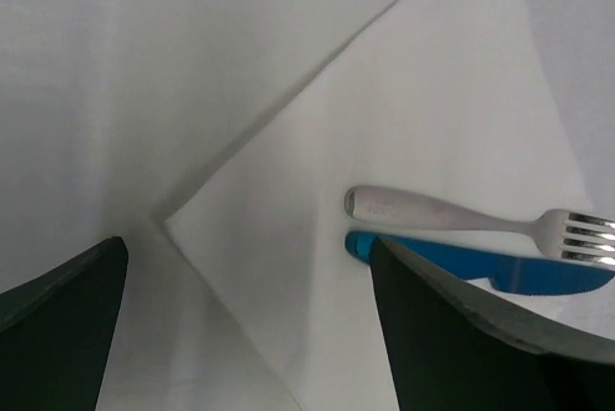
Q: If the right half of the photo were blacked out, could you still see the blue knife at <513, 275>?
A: no
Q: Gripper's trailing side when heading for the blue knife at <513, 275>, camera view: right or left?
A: left
